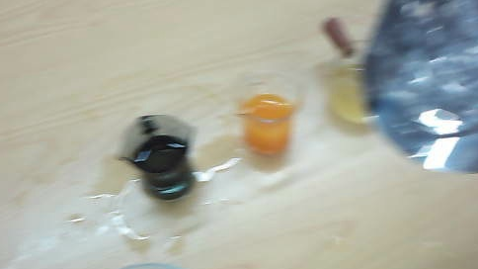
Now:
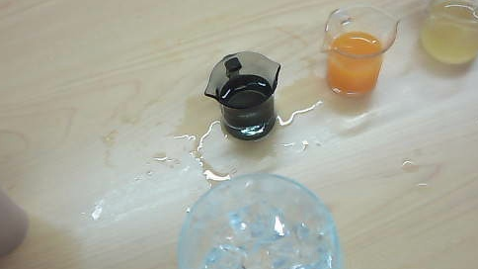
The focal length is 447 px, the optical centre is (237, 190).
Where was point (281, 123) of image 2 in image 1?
[202, 180]
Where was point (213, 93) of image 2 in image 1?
[127, 155]
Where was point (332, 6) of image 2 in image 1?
[248, 66]
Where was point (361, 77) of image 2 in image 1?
[273, 139]
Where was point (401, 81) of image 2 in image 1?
[313, 139]
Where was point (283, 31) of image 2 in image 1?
[202, 89]
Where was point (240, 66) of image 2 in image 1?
[153, 128]
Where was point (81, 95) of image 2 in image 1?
out of view
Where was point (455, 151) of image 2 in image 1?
[364, 206]
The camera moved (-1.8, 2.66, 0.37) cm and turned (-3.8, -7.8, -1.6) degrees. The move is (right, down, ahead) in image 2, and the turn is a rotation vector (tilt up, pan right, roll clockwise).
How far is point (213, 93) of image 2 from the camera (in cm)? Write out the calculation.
Same point in image 1: (127, 155)
Lens distortion: small
Corrected for the turn = (127, 155) rotated by (3.8, 7.8, 1.6) degrees = (191, 124)
Shift in y = 124 - 93 = 31 px
Pixels from centre = 124 - 190 = -66 px
Depth = (focal length * move down - pixels from centre * move ahead) / shift = (447 * 2.66 - (-66) * 0.37) / 31 = (1189.02 - (-24.42)) / 31 = 1213.44 / 31 = 39.1 cm
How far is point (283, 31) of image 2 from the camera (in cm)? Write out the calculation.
Same point in image 1: (202, 89)
Lens distortion: small
Corrected for the turn = (202, 89) rotated by (3.8, 7.8, 1.6) degrees = (266, 57)
Shift in y = 57 - 31 = 26 px
Pixels from centre = 57 - 190 = -133 px
Depth = (focal length * move down - pixels from centre * move ahead) / shift = (447 * 2.66 - (-133) * 0.37) / 26 = (1189.02 - (-49.21)) / 26 = 1238.23 / 26 = 47.6 cm
